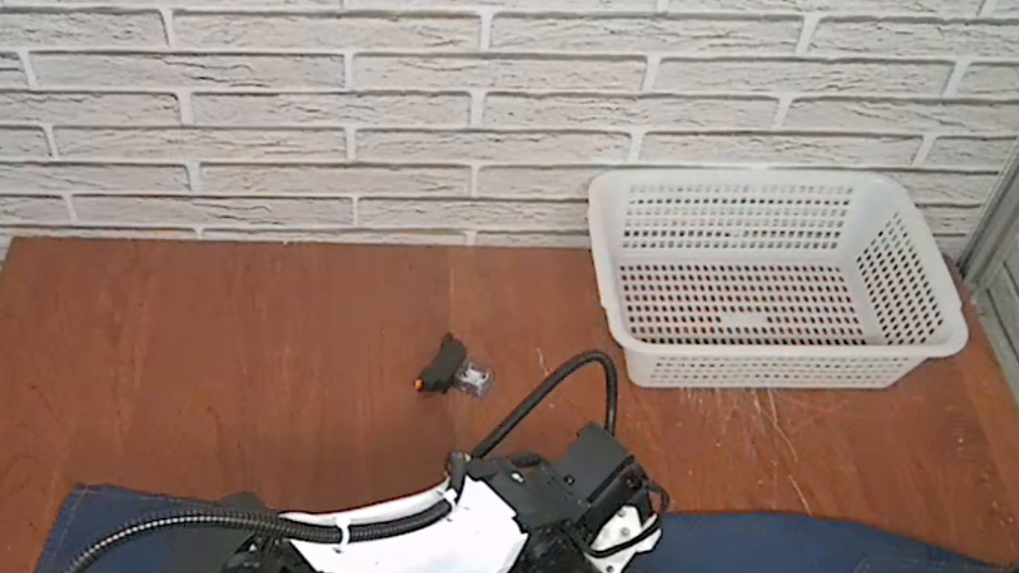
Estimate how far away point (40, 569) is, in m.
0.98
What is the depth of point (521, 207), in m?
1.23
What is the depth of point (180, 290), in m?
1.22
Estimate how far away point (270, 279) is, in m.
1.23
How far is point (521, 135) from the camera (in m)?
1.16
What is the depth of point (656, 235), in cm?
123.5
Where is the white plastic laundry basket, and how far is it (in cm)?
(703, 278), 123.4 cm
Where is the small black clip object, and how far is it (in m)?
(448, 370), 1.121 m
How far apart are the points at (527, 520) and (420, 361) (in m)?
0.49
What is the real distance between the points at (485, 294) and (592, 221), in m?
0.15
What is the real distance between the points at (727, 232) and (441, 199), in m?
0.33
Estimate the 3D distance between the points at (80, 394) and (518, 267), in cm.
50.5
